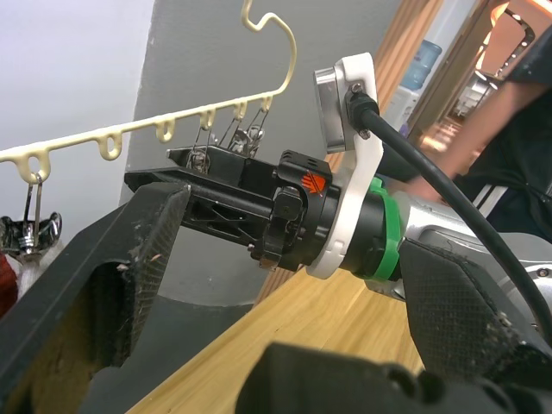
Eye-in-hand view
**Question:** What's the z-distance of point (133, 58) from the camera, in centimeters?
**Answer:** 77 centimeters

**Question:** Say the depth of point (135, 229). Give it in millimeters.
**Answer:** 68 millimeters

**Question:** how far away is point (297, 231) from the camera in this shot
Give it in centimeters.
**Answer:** 16 centimeters

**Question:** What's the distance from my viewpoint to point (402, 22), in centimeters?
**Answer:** 55 centimeters

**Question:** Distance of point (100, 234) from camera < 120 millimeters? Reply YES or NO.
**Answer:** YES

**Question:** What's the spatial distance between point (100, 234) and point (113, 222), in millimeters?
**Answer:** 4 millimeters

